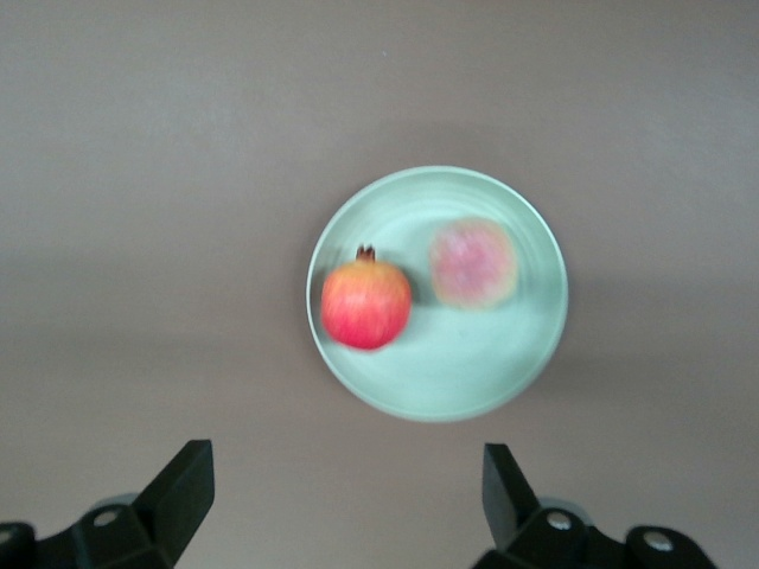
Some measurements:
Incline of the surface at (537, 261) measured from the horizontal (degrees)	22
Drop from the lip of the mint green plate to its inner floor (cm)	1.9
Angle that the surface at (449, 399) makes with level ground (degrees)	21
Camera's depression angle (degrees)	79
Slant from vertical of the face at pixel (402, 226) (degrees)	85
